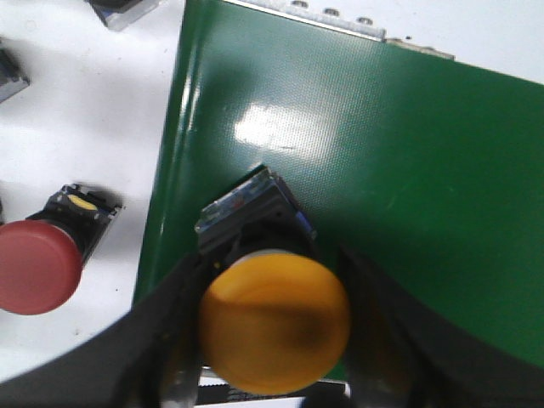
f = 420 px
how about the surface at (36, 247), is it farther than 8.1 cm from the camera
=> yes
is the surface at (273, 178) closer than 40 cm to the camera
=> yes
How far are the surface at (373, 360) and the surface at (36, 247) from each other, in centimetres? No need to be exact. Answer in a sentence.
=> The distance of the surface at (373, 360) from the surface at (36, 247) is about 13 cm.
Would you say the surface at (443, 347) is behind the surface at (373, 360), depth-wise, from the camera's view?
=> no
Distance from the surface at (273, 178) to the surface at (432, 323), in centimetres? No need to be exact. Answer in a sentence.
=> A straight line from the surface at (432, 323) to the surface at (273, 178) would be 8 cm long.
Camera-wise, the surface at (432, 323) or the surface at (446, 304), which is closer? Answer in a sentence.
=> Between the surface at (432, 323) and the surface at (446, 304), the lens is nearest to the surface at (432, 323).
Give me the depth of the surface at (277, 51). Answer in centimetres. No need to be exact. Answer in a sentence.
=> Measured from the camera, the surface at (277, 51) is 17 cm away.
